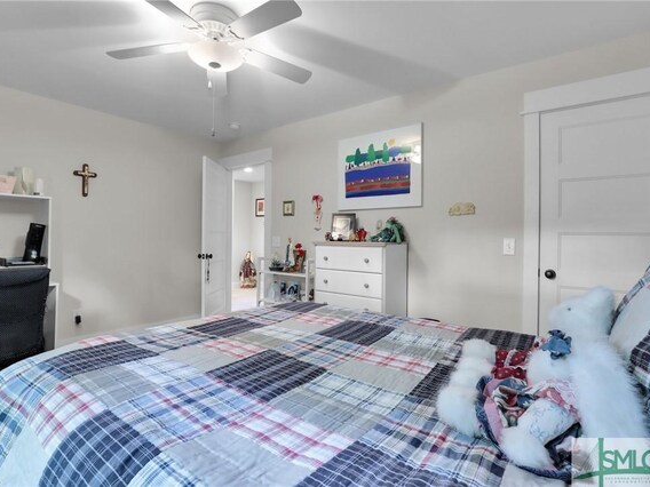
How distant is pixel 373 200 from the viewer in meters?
3.13

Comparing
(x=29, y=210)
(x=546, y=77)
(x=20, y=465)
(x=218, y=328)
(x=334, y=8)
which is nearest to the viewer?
(x=20, y=465)

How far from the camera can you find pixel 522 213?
7.97 feet

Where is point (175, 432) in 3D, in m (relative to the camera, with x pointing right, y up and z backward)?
(-0.32, -0.41, -0.72)

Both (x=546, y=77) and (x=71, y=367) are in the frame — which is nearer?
(x=71, y=367)

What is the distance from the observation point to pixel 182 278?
4.16 metres

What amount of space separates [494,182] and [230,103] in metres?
2.42

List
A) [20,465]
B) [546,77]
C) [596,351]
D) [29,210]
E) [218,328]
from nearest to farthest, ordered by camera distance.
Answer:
1. [596,351]
2. [20,465]
3. [218,328]
4. [546,77]
5. [29,210]

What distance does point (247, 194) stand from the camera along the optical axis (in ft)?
24.0

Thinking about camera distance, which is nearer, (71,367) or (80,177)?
(71,367)

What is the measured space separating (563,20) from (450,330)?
1.90 m

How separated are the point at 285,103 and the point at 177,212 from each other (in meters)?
1.95

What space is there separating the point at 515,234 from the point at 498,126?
819 millimetres

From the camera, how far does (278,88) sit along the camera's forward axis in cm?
284

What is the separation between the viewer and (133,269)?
3.69 metres

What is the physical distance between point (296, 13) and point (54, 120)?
2.92 metres

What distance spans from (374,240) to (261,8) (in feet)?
6.32

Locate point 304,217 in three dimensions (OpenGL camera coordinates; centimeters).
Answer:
(-22, 28, -363)

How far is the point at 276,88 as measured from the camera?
284 centimetres

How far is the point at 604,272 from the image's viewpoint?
218 cm

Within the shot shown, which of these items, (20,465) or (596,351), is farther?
(20,465)

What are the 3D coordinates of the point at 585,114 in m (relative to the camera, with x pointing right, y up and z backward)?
(1.71, 0.85, -2.22)

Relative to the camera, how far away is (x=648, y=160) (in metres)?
2.05
